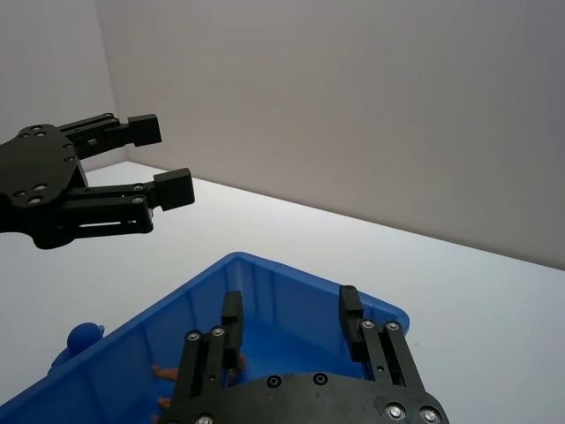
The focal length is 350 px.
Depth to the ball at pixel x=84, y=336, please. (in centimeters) 30.0 cm
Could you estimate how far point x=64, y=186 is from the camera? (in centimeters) 16.3 cm
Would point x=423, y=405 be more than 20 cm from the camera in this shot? No
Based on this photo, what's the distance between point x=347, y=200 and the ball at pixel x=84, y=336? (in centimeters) 40.9 cm
